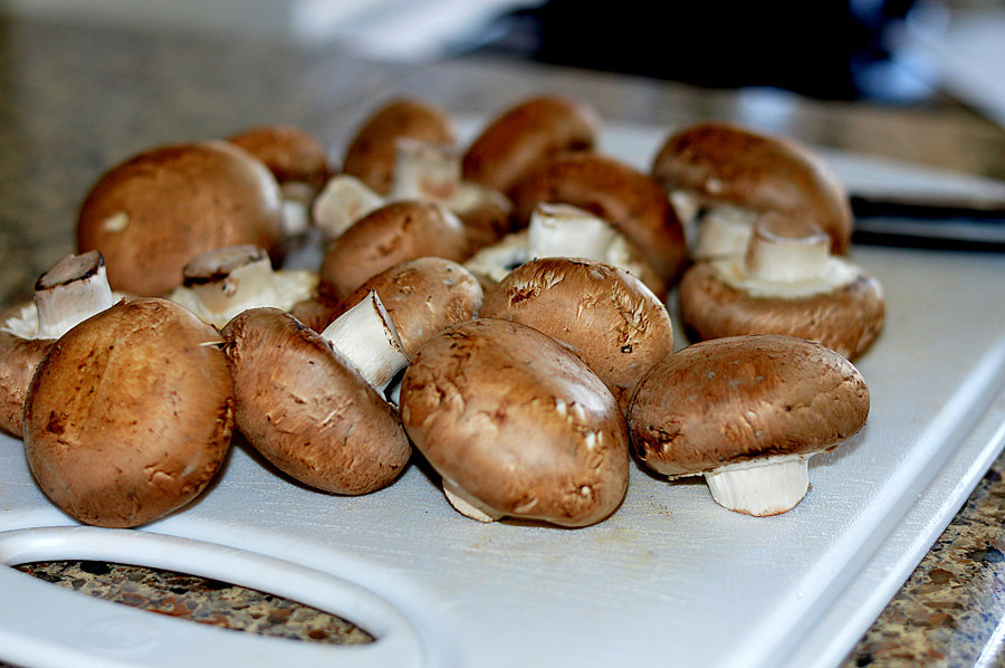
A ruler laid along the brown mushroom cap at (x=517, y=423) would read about 50 mm.
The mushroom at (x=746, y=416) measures 49 mm across.
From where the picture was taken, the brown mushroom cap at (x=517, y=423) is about 289 mm away.
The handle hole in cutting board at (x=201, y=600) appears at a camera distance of 293 mm.
